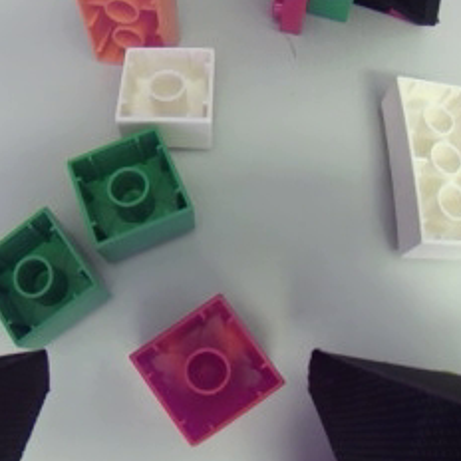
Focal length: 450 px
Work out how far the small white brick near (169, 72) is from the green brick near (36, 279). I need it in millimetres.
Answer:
83
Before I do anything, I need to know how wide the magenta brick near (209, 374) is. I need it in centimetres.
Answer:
3.1
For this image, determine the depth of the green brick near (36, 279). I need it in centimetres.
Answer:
14.2
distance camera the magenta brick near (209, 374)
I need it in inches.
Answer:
4.9
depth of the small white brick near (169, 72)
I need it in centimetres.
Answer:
14.8
